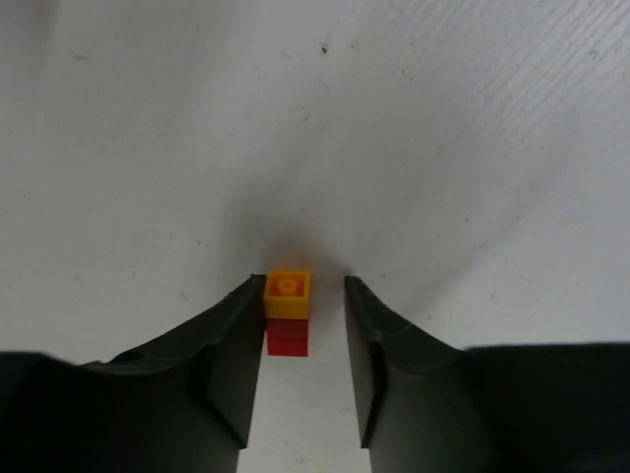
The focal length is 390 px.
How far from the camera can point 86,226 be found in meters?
0.147

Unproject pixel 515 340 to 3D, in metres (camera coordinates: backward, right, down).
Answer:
(-0.160, 0.082, 0.041)

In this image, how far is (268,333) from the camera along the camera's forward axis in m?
0.141

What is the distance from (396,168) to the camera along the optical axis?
12.5 cm

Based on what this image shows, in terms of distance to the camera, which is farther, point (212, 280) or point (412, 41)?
point (212, 280)

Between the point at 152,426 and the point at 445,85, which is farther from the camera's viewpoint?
the point at 445,85

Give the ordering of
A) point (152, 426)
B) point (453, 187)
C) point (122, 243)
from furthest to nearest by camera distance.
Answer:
point (122, 243) → point (453, 187) → point (152, 426)

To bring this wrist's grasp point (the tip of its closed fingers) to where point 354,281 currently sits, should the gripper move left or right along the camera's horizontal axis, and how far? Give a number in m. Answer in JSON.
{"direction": "right", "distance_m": 0.019}

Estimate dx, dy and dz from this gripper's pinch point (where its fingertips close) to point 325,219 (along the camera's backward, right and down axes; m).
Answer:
(0.013, 0.008, -0.024)

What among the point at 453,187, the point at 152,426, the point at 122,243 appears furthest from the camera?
the point at 122,243

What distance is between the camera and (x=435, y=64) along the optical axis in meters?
0.108

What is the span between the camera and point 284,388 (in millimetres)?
188

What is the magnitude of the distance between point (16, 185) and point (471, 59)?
0.524 ft

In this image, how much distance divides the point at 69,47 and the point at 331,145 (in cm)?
8.3

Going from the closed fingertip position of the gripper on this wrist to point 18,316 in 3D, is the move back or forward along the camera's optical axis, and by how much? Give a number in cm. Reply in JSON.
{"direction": "forward", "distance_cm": 2.7}

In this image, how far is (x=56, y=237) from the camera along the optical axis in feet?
0.494

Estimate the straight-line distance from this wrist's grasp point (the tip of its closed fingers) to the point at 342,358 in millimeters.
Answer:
46

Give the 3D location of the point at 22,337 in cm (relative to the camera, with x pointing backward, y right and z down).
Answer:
(-18.4, -14.3, 4.6)

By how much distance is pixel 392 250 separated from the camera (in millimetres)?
141

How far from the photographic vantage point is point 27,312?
0.174 m

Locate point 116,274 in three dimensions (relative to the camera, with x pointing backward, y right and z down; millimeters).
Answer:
(-158, -83, 13)

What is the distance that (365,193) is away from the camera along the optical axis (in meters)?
0.130

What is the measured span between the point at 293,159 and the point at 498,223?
0.241 feet

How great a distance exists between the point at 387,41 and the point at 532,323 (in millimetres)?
121

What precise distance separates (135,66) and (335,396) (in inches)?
6.32

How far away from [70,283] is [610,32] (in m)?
0.206

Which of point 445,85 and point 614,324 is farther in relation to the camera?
point 614,324
